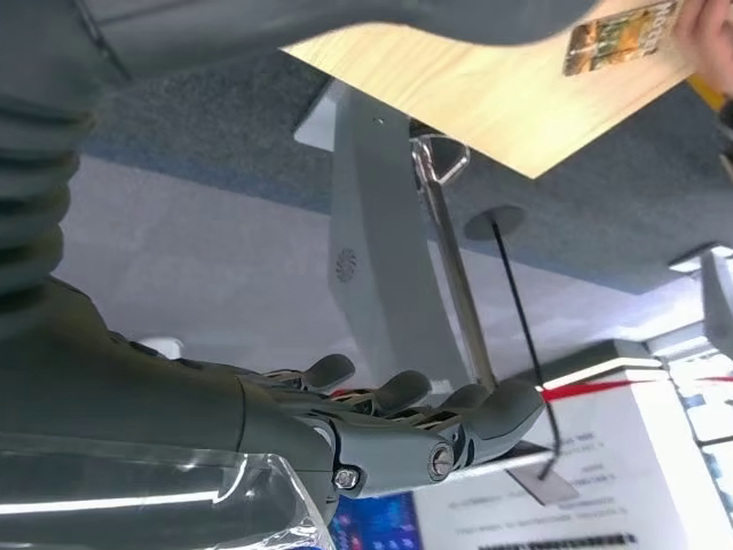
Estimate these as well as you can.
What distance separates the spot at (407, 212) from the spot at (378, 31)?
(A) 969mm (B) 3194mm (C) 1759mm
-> (A)
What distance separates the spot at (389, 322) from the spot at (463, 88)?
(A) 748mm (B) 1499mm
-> (A)
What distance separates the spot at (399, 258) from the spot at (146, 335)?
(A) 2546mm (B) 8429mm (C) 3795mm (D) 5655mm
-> (A)
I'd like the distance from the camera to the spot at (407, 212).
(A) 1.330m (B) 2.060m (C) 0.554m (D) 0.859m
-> (A)
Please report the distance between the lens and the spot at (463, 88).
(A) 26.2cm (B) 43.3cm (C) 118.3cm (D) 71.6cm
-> (B)
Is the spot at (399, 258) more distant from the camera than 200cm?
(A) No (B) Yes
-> (A)
